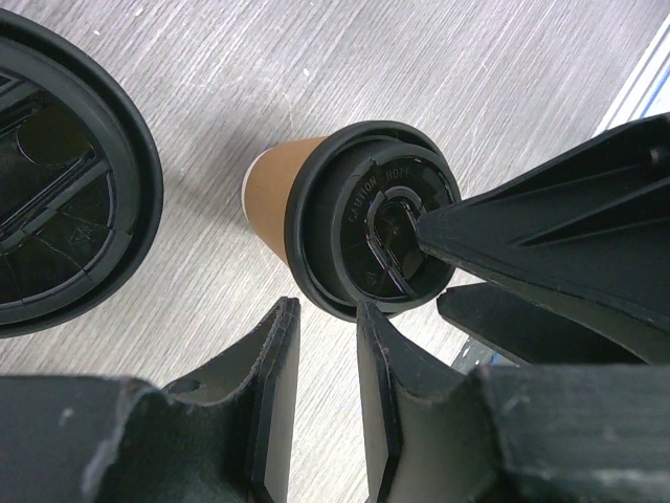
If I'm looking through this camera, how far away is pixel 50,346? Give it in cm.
Pixel 50,346 is at a depth of 20.9 centimetres.
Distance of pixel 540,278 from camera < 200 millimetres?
yes
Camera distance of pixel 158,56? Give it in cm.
The depth of pixel 158,56 is 20.0 centimetres.
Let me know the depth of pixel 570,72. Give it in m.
Pixel 570,72 sits 0.384 metres from the camera.
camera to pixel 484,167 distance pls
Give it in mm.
The z-distance from the camera to pixel 484,167 is 353 millimetres.
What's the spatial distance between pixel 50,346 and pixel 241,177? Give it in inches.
Going straight from pixel 50,346 to pixel 241,177 covers 5.2 inches.
